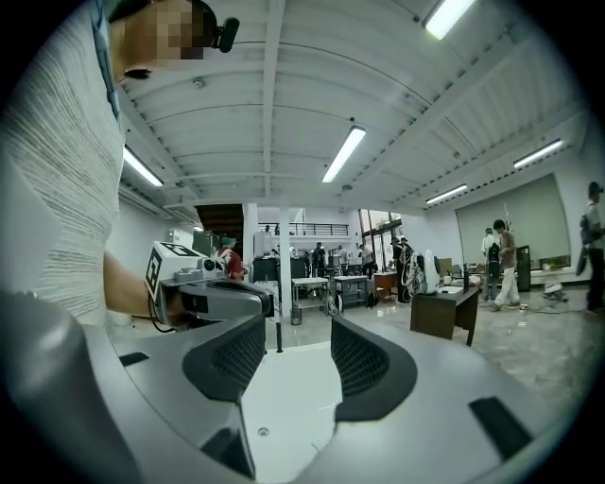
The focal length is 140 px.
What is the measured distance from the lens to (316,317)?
9.179ft

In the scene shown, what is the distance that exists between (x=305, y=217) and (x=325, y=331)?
3419 millimetres

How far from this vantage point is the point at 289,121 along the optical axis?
1.496m

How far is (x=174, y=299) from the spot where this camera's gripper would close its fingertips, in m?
0.151

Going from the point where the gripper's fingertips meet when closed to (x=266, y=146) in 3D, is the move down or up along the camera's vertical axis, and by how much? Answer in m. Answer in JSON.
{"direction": "up", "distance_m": 1.409}

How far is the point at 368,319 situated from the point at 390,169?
9.727 feet

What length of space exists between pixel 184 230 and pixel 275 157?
4.292m

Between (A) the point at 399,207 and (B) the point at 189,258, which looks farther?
(A) the point at 399,207

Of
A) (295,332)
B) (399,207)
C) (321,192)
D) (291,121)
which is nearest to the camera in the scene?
(291,121)

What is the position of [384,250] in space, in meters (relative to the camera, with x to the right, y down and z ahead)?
(2.811, 0.156, 4.299)

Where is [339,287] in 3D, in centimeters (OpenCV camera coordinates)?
(93.3, 97.3, 312.2)

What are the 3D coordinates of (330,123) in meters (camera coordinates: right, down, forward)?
(0.412, -1.605, 1.518)

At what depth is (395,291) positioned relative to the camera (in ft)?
11.218

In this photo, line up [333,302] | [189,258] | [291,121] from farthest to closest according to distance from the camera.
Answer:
[333,302], [291,121], [189,258]

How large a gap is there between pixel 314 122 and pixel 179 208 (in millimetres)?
3834

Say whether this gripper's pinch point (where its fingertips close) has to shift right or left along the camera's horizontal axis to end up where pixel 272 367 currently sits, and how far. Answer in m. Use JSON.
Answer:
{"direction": "left", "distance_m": 0.139}

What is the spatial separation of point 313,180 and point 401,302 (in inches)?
142.21

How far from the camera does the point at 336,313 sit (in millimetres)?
2769

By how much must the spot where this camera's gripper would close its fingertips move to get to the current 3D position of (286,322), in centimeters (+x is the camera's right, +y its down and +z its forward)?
(-22.6, 144.5, 245.0)

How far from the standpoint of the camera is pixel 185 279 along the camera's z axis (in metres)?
0.158

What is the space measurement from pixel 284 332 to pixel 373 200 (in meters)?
3.962

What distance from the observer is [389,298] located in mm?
3269

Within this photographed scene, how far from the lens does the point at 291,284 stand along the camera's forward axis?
3.126 meters

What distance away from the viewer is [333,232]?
4621 millimetres

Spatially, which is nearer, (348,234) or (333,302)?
(333,302)

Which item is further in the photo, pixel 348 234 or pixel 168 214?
pixel 348 234

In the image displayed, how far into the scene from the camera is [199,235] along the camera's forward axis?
2.994m
